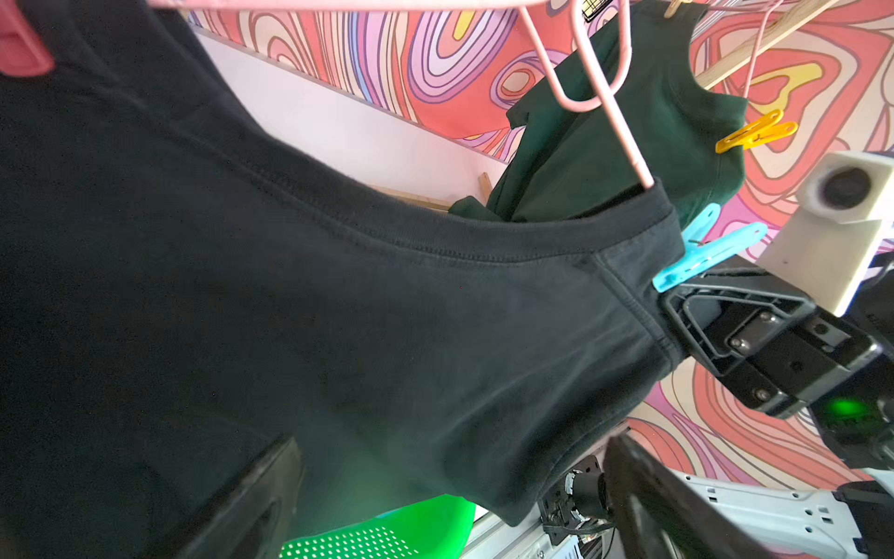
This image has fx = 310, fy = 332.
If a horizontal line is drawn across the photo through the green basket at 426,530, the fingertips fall above it.
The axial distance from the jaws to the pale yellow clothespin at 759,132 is 25.0 centimetres.
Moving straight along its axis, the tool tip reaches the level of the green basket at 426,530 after 10.8 centimetres.
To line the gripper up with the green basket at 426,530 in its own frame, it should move 2.2 centimetres left and 26.7 centimetres down.
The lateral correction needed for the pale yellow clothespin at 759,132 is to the right.
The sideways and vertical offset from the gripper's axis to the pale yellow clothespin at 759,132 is 28.8 centimetres right and 6.8 centimetres up.
